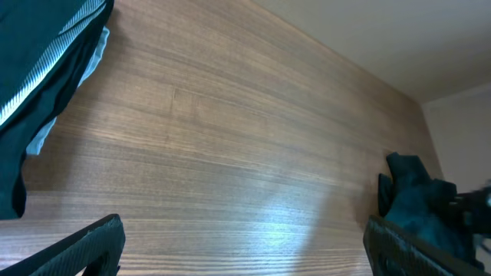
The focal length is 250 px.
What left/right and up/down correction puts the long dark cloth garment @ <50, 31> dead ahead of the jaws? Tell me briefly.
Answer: Just 174 millimeters left and 62 millimeters up.
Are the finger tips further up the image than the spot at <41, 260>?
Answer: Yes.
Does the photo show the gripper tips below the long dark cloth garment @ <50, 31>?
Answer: Yes.
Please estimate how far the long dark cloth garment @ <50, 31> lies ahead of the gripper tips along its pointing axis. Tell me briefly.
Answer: 169 millimeters along the approach axis.
